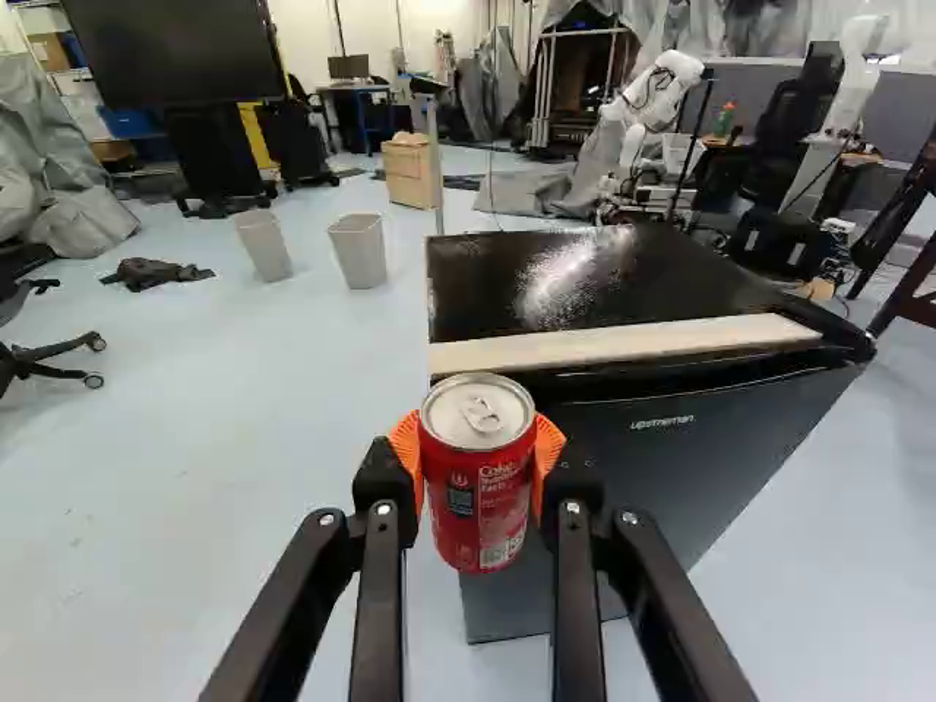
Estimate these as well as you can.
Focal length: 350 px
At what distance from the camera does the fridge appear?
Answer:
41.1 cm
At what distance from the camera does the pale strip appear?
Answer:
37.4 cm
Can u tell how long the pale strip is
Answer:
43.0 cm
